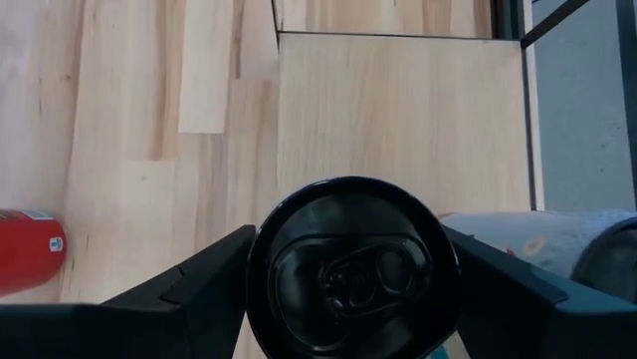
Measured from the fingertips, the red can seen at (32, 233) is 10.2 in away.
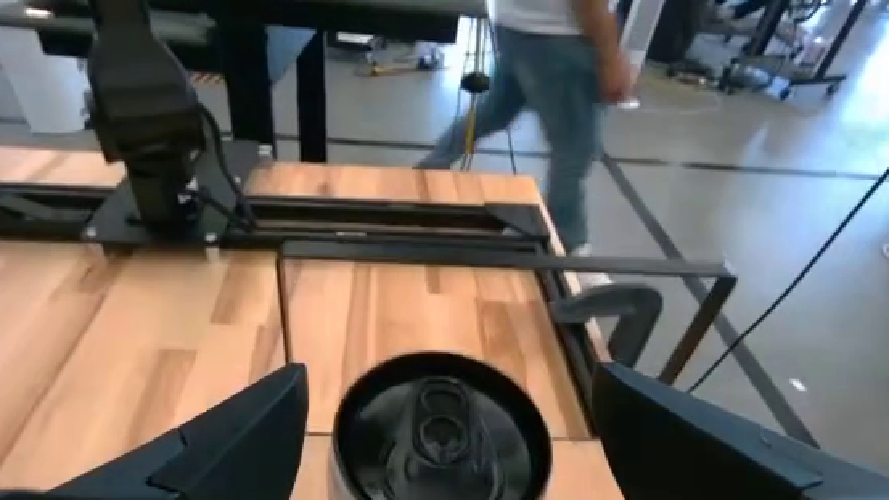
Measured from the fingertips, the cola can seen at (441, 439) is 1.1 in away.
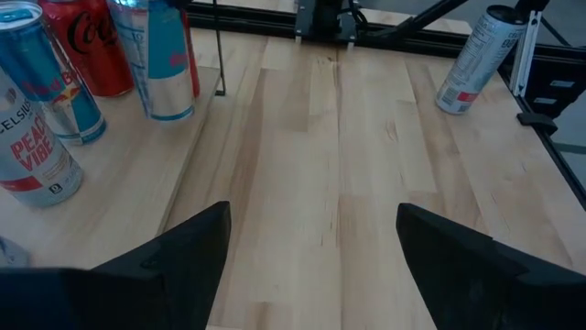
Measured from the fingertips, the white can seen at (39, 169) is 10.7 in away.
